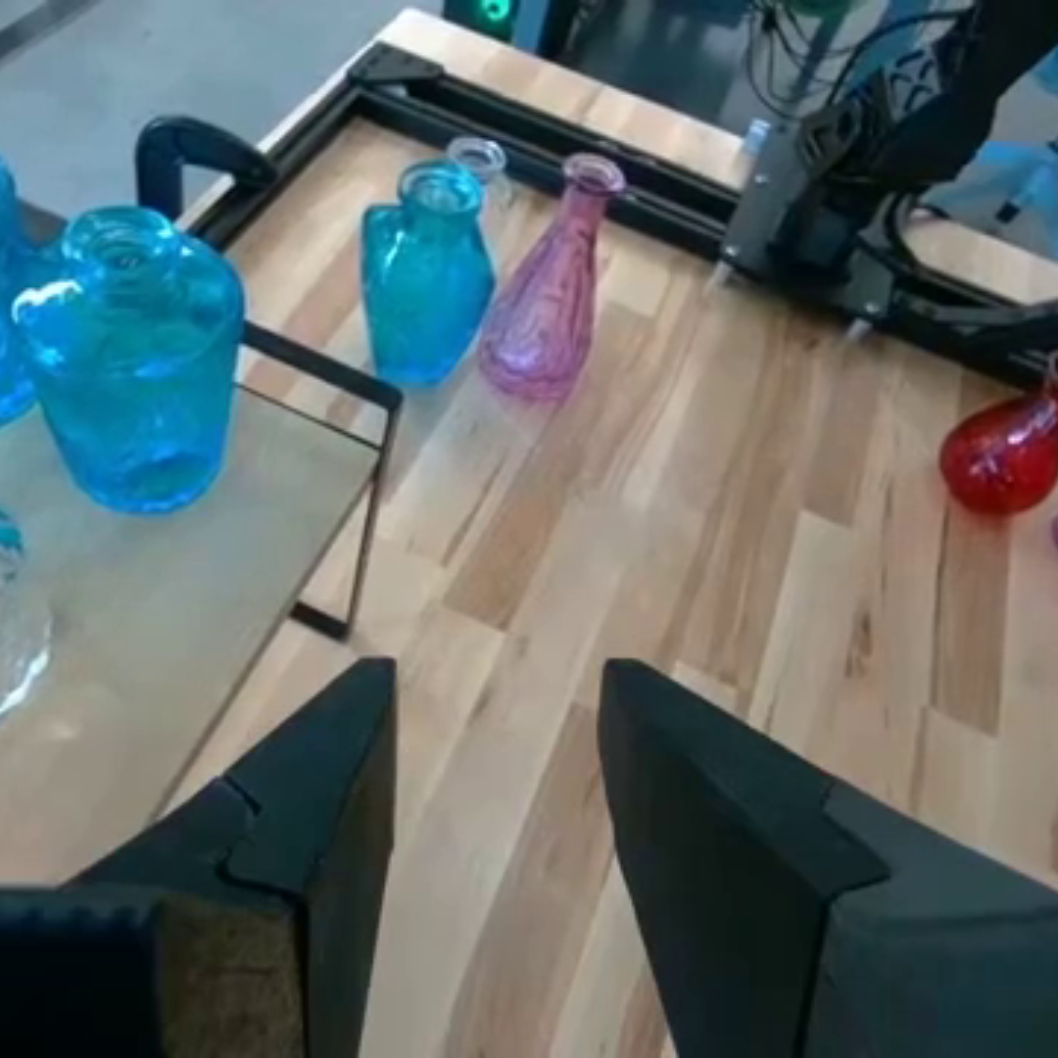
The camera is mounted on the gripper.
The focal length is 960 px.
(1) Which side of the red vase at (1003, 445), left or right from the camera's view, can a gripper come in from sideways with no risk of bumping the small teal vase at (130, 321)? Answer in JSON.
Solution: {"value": "right"}
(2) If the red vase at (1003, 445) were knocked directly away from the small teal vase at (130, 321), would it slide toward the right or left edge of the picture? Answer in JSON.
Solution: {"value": "right"}
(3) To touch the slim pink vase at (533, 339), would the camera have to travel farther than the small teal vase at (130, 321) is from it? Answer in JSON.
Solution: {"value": "yes"}
